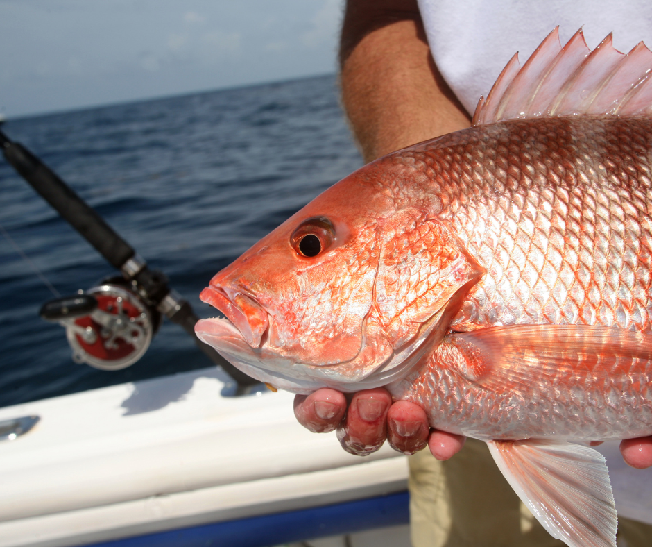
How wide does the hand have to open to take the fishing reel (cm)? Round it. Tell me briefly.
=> To grasp the fishing reel, the gripper must open about 10 cm.
